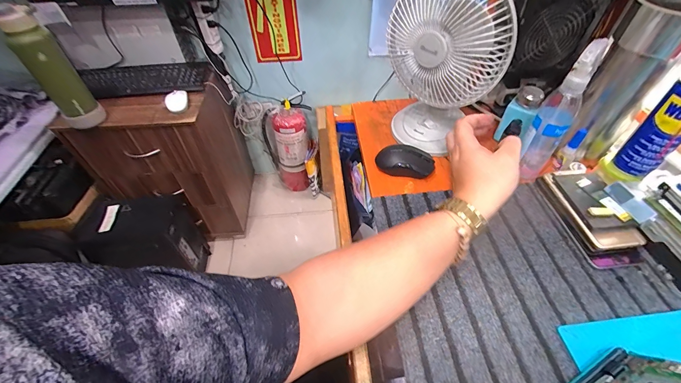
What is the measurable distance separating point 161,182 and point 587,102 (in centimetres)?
123.8

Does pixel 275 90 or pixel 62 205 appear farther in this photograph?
pixel 275 90

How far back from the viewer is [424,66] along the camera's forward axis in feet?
1.574

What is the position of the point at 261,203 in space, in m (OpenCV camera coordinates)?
(-0.394, 0.062, 1.534)

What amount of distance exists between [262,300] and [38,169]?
1.246m

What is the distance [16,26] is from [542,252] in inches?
50.30

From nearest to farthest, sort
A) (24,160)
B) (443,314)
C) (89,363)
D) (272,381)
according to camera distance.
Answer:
1. (89,363)
2. (272,381)
3. (443,314)
4. (24,160)

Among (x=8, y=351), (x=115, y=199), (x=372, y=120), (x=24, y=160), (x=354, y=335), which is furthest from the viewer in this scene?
(x=115, y=199)

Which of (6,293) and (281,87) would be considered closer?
(6,293)

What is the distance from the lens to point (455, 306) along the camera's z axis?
0.389 m

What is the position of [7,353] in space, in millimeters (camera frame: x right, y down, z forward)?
(-151, 73, 140)

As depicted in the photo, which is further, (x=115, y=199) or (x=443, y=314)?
(x=115, y=199)

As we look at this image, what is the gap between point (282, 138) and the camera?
135.3 cm

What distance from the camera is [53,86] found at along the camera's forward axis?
2.902 ft

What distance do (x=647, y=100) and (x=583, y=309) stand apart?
0.329 meters

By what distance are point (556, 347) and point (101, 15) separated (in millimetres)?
1581

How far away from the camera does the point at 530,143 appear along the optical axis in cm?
49.4

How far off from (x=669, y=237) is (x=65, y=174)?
158.1cm

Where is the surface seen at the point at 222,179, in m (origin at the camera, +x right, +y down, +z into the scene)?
(-0.459, -0.047, 1.200)

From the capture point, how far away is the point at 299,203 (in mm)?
1541

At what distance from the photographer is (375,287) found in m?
0.336

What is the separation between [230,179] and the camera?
1269 mm

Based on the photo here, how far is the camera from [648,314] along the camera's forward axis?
0.376m
